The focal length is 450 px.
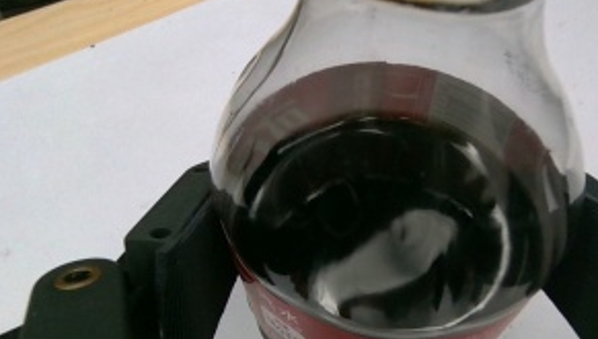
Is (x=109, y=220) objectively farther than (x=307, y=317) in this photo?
Yes

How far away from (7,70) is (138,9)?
0.290ft

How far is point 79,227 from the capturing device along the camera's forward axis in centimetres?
19.0

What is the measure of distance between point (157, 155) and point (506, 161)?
0.178m

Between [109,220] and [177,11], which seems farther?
[177,11]

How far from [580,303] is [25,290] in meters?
0.181

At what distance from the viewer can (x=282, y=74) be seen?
0.229 ft

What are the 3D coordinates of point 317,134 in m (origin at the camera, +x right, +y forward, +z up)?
(0.003, 0.067, 0.005)

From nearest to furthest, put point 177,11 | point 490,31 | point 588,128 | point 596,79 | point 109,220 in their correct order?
point 490,31 → point 109,220 → point 588,128 → point 596,79 → point 177,11

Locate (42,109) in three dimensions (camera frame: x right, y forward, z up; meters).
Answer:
(-0.126, 0.236, 0.029)

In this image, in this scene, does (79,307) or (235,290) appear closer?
(79,307)

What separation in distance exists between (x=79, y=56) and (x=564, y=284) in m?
0.263

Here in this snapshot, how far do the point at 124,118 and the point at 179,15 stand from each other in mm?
91

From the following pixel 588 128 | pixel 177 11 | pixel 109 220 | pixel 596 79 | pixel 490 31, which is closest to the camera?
pixel 490 31

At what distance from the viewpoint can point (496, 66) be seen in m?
0.059

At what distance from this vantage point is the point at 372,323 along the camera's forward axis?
2.66 inches

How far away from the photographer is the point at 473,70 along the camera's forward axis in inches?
2.31

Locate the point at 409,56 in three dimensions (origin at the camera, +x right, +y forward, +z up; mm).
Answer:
(15, 59, 15)

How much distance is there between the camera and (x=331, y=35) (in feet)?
0.206

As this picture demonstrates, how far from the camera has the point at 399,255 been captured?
65mm

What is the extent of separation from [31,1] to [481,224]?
1.633 meters

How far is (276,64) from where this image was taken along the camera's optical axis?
0.071 m

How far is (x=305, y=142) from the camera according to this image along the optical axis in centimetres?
6.8
